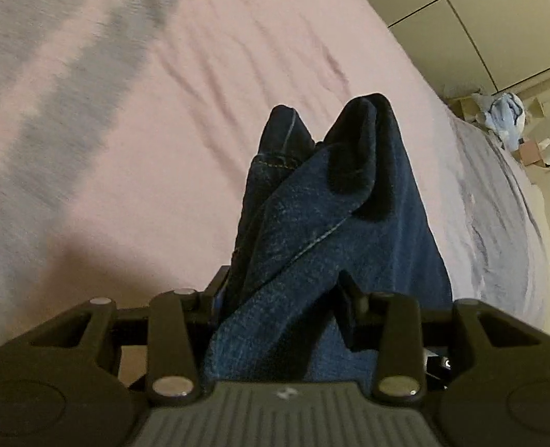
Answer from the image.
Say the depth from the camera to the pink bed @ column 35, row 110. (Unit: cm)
26.9 cm

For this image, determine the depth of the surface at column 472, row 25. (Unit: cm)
180.3 cm

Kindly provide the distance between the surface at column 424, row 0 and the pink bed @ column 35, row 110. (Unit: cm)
215.7 cm

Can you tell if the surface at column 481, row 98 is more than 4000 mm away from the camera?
Nope

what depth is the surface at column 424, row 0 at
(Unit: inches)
69.5 in

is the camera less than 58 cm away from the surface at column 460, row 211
Nope

